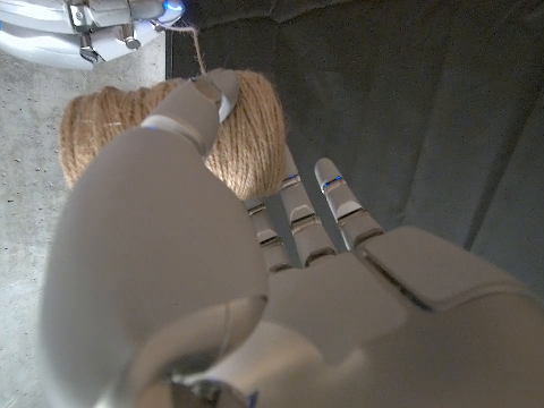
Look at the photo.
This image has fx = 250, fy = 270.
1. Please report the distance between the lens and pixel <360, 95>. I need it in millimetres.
435 mm
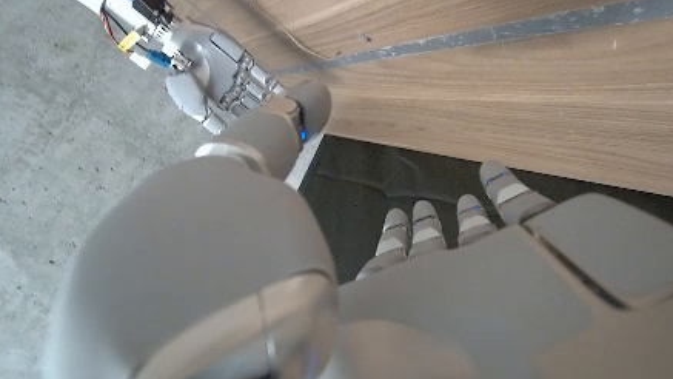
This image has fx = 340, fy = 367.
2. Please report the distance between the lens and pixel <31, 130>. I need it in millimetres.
810 mm
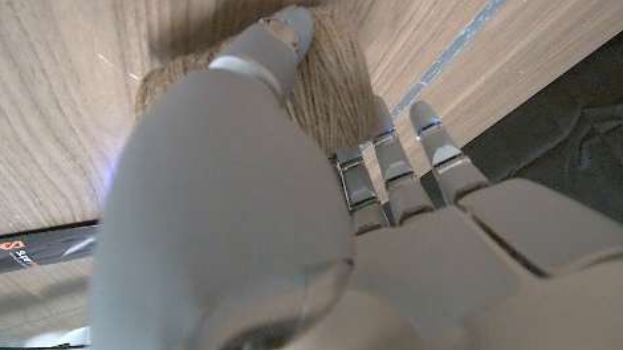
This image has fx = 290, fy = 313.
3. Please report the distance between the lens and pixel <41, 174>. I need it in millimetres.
229 mm
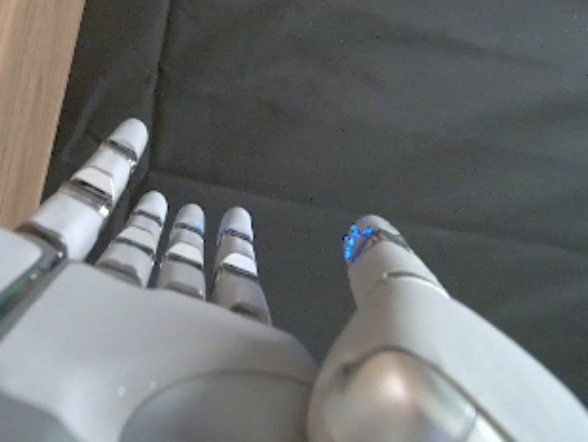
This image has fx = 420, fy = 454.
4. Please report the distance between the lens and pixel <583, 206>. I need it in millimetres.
634 mm
